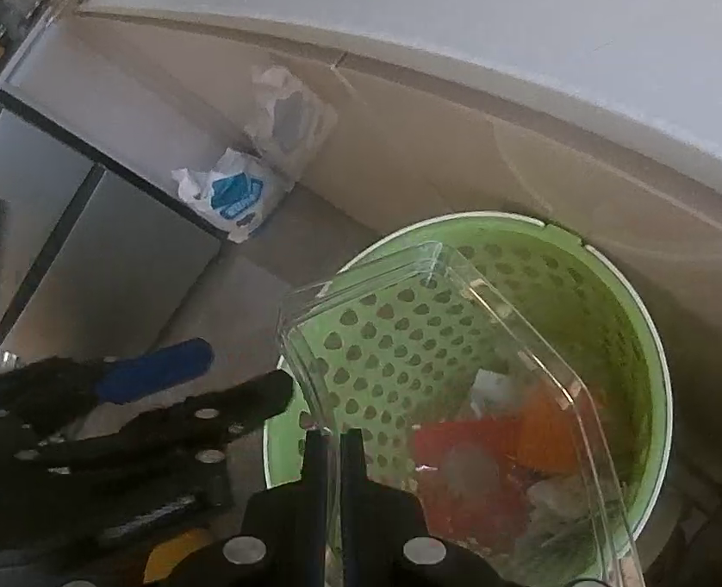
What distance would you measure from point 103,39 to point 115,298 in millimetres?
768

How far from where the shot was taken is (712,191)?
6.04 inches

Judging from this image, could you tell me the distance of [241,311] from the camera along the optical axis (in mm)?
1468

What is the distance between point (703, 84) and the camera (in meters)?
0.131

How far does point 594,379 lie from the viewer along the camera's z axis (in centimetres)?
41.3

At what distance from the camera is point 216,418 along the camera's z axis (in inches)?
6.62

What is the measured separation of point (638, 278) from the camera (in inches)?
10.71

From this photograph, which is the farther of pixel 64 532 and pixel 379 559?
pixel 64 532

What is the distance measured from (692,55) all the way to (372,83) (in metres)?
0.204

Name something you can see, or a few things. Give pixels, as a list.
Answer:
- clear plastic tray (420, 308)

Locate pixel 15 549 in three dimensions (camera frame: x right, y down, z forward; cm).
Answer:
(-8.0, 5.9, 9.4)

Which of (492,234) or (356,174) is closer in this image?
(492,234)

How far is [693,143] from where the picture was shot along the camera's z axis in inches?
4.99

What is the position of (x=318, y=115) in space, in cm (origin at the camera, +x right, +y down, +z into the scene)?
(-3.9, -17.1, 48.9)

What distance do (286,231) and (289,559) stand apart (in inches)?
56.52

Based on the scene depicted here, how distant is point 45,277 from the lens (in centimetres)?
127.1

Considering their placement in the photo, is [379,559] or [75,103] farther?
[75,103]

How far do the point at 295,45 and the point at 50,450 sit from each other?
30.7cm
